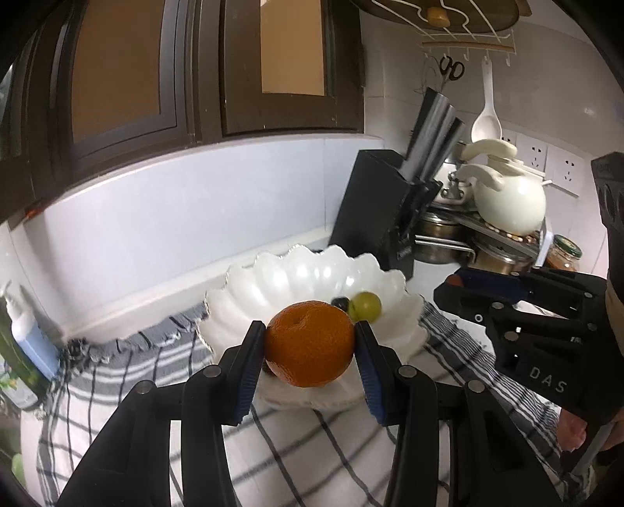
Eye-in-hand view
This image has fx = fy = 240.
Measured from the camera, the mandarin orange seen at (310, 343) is 10.1 centimetres away.
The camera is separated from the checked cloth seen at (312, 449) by 19.3 centimetres.
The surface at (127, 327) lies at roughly 30.9 centimetres from the camera.
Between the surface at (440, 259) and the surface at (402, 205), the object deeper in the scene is the surface at (440, 259).
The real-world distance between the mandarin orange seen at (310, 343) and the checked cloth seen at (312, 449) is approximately 17.9 centimetres.
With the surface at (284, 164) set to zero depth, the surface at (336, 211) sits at 12.5 centimetres.
